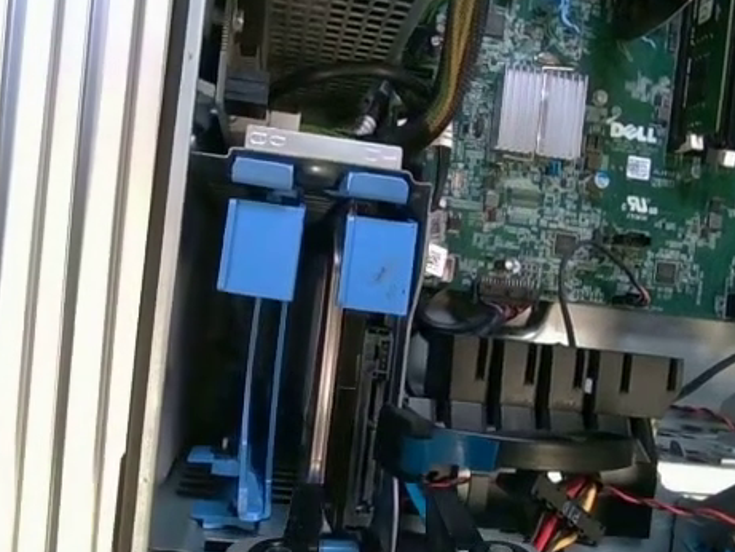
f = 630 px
1. From where this photo was taken, how far away is the spot at (616,366)? Answer in a sentence.
Relative to the camera, the spot at (616,366) sits at a depth of 25.8cm.
2. I need to know: is the spot at (464,198) nearer the camera than the spot at (236,182) is?
No.
3. Less than 22cm from the camera: is that where the spot at (139,144) is?
No.
4. depth from camera for the spot at (667,509)
Answer in a sentence.
The camera is separated from the spot at (667,509) by 24.9cm.
5. how far away is the spot at (638,240) from the camera in this shot
Answer in a sentence.
In this image, the depth of the spot at (638,240) is roughly 33.5cm.
6. So how far away from us is the spot at (638,236) in this picture? Answer in a sentence.
The estimated depth of the spot at (638,236) from the camera is 33.5cm.
